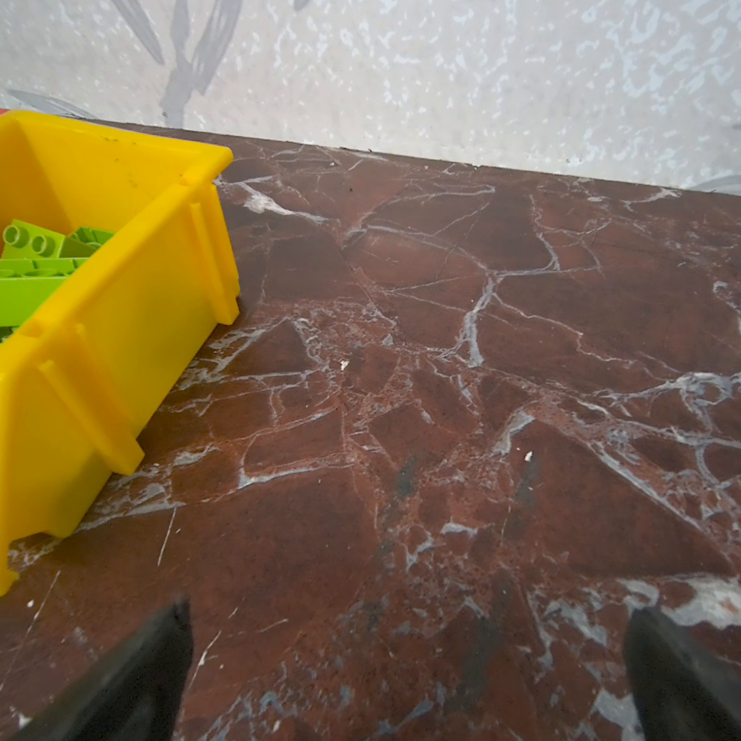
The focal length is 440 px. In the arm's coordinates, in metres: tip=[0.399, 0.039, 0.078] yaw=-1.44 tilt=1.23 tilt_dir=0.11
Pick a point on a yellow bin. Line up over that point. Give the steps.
Yellow bin: pixel (75, 382)
Where the gripper would land: (385, 696)
Gap right in the picture ≈ -0.104 m
Gap up in the picture ≈ 0.070 m
Picture right, in the arm's axes = (cos(yaw), sin(yaw)) = (cos(-1.44), sin(-1.44)) = (0.130, -0.991)
Picture up, in the arm's axes = (-sin(yaw), cos(yaw)) = (0.991, 0.130)
Move = gap right × picture right + gap up × picture up = -0.104 × (0.130, -0.991) + 0.070 × (0.991, 0.130) = (0.056, 0.112) m
New position = tip + move = (0.399, 0.039) + (0.056, 0.112) = (0.455, 0.151) m
Distance to move = √(0.056² + 0.112²) = 0.125 m
Lined up already (within 0.02 m)? 0.125 ≥ 0.02, so no
